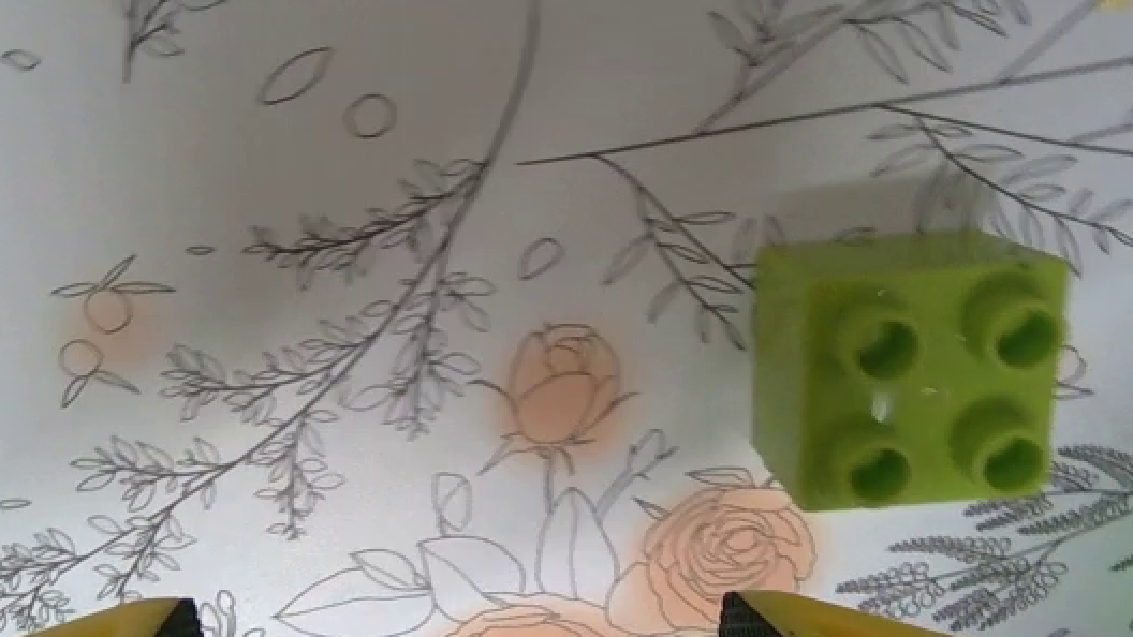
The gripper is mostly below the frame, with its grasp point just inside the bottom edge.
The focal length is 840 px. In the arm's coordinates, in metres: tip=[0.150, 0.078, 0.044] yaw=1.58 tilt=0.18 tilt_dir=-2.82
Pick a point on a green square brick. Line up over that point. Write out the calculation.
Green square brick: pixel (910, 369)
Going straight down, the gripper lands at: (475, 483)
Error right in the image ≈ 0.053 m
Error up in the image ≈ 0.026 m
Image right, in the arm's axes = (cos(yaw), sin(yaw)) = (cos(1.58), sin(1.58)) = (-0.009, 1.000)
Image up, in the arm's axes = (-sin(yaw), cos(yaw)) = (-1.000, -0.009)
Move = error right × image right + error up × image up = 0.053 × (-0.009, 1.000) + 0.026 × (-1.000, -0.009) = (-0.026, 0.053) m
Target = tip + move = (0.150, 0.078) + (-0.026, 0.053) = (0.124, 0.131) m
Distance to move = √((-0.026)² + 0.053²) = 0.059 m
Lined up to begin with (within 0.02 m)? 0.059 ≥ 0.02, so no
